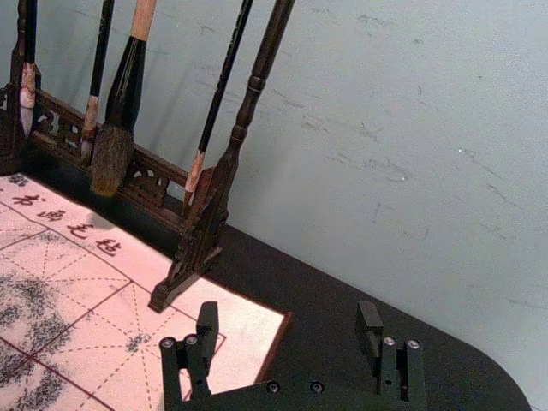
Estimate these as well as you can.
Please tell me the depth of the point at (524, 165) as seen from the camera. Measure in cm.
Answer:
34.3 cm
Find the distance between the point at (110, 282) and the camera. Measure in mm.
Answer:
298 mm
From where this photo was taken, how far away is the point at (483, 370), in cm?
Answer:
37.5 cm
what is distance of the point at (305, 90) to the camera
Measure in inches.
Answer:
14.9 in
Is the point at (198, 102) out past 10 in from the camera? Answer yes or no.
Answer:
Yes
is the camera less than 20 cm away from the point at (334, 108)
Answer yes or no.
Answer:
No
